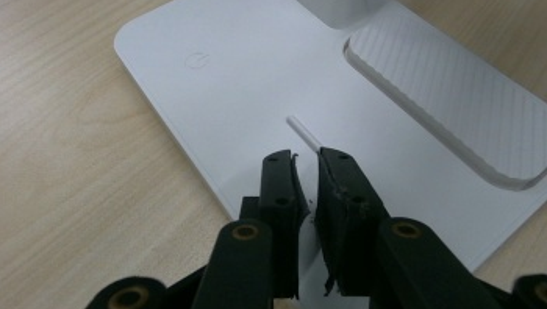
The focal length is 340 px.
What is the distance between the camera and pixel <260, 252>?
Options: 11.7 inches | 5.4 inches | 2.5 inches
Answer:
2.5 inches
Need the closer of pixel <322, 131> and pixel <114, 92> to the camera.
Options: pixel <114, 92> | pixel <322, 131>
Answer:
pixel <322, 131>
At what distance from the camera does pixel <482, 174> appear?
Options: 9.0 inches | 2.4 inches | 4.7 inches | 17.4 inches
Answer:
4.7 inches
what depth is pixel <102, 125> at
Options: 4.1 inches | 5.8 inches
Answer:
5.8 inches
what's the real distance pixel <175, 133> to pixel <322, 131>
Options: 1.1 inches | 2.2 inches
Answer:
2.2 inches
